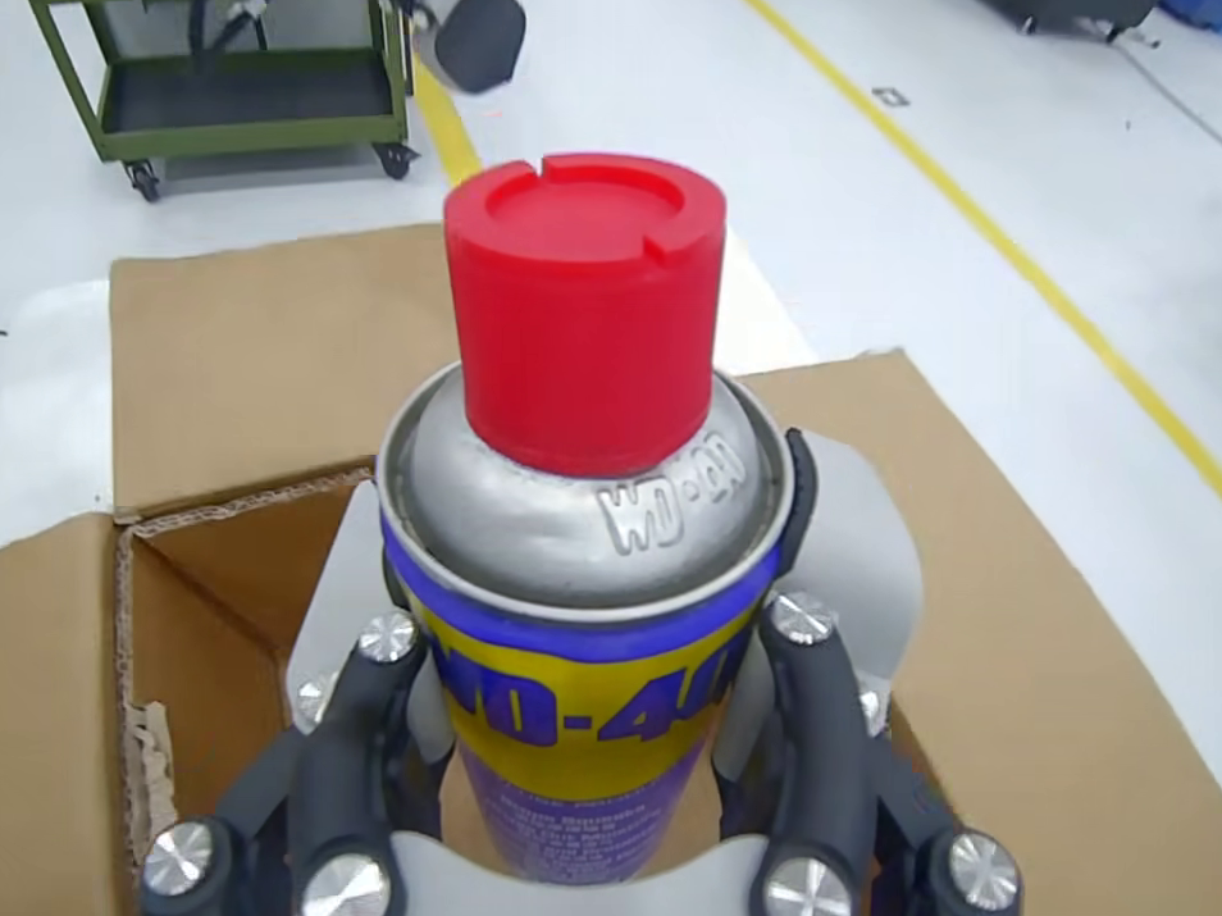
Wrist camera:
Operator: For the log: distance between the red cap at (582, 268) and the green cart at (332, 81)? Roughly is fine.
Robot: Approximately 66 in.
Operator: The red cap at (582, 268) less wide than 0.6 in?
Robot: Nope.
